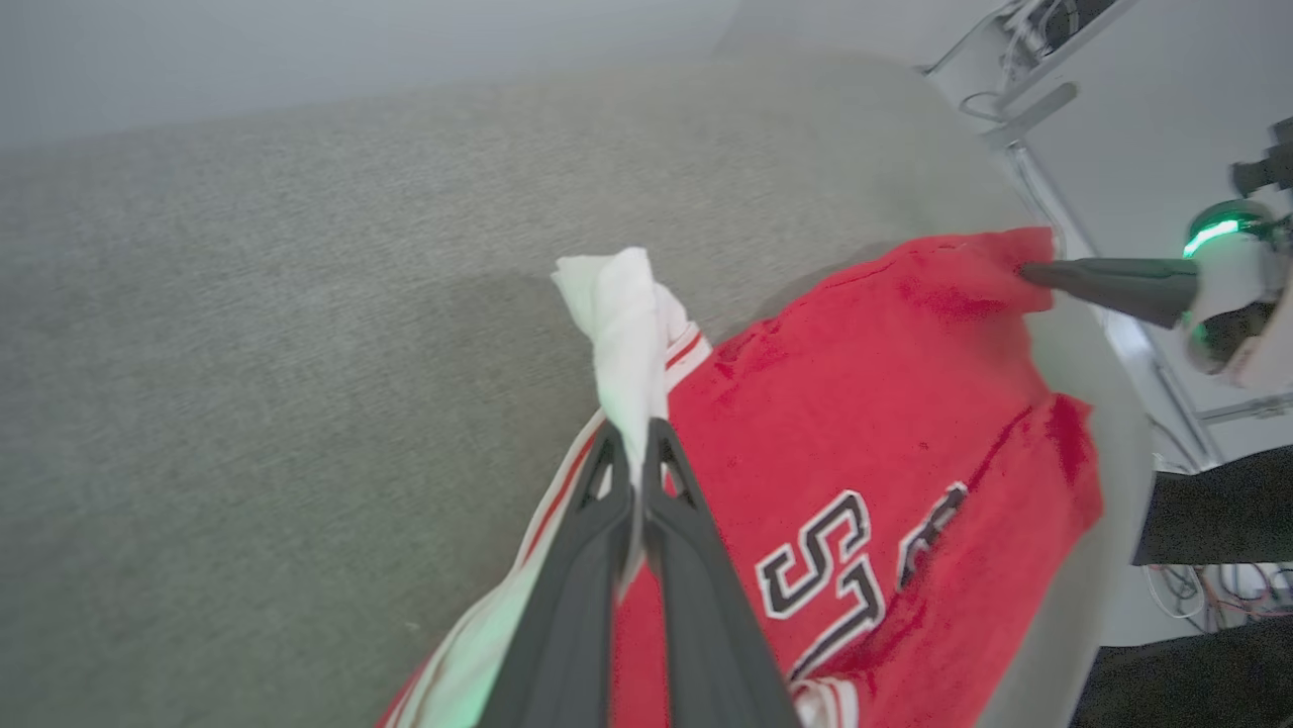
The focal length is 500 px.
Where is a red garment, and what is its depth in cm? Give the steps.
Pixel: (891, 451)
Edges: (837, 273), (1007, 667)
Size in the image = √((1007 − 837)² + (667 − 273)²) = 429 px
True size ≈ 23.1 cm
Depth = focal length × true size ÷ size in the image = 500 × 23.1 ÷ 429 = 26.9 cm
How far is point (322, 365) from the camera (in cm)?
18.4
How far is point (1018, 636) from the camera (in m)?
0.256
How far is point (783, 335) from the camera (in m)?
0.274
